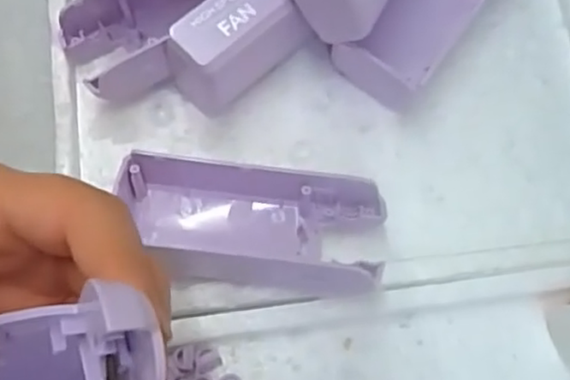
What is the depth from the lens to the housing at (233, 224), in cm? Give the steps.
Edge pixels: (114, 186), (384, 219)
True size across the line of sight ≈ 11.1 cm
Apparent size = sqrt((384 - 114)^2 + (219 - 186)^2) = 272 px
Focal length ≈ 660 px
Depth = focal length * true size / apparent size = 660 * 11.1 / 272 = 26.9 cm
